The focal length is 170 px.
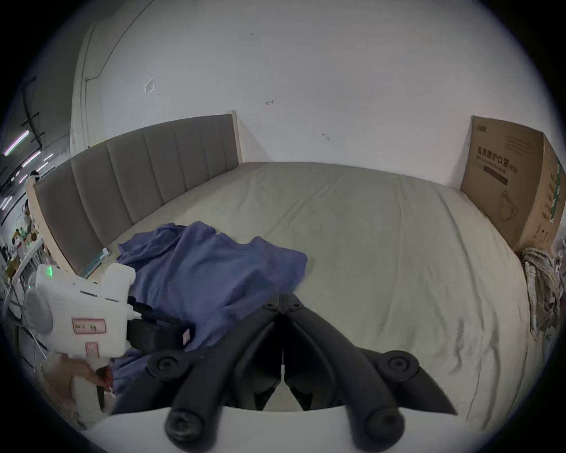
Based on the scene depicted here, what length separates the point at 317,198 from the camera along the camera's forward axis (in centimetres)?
52.0

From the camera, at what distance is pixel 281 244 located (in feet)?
1.144

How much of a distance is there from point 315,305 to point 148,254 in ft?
1.252

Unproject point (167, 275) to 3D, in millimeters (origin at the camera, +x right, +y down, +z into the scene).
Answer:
(-231, 97, 276)

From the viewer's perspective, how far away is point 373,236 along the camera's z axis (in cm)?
34.4

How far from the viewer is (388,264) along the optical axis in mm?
272

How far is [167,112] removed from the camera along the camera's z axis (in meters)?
1.078

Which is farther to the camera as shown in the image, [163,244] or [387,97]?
[387,97]

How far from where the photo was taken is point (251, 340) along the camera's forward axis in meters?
0.063

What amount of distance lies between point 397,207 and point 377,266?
0.294m

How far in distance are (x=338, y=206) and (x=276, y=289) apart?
1.046 ft

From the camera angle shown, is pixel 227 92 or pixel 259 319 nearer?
pixel 259 319

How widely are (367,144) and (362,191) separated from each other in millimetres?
432

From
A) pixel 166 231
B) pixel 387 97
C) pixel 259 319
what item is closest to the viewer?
pixel 259 319

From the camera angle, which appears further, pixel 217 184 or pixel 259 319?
pixel 217 184

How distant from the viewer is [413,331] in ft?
0.520

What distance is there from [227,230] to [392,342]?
1.326ft

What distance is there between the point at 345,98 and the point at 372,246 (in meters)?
0.828

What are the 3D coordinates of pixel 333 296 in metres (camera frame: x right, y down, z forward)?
(0.077, 0.107, 0.235)

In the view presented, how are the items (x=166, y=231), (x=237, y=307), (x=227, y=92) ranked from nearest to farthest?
(x=237, y=307) → (x=166, y=231) → (x=227, y=92)

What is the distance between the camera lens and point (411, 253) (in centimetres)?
28.5

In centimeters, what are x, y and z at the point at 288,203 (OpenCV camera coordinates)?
(1.8, -7.2, 50.5)

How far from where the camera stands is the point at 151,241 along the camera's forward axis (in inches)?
13.29
